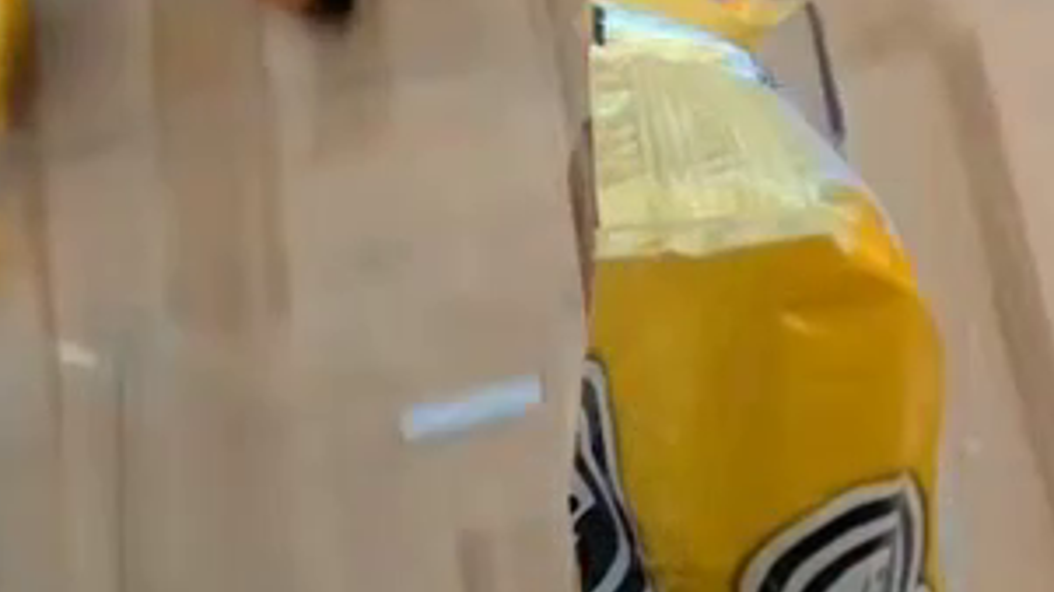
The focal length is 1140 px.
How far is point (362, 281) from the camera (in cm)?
35.5
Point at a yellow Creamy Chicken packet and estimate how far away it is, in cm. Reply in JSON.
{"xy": [758, 425], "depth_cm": 7.1}
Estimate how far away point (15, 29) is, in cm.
37.0
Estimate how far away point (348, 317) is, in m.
0.355
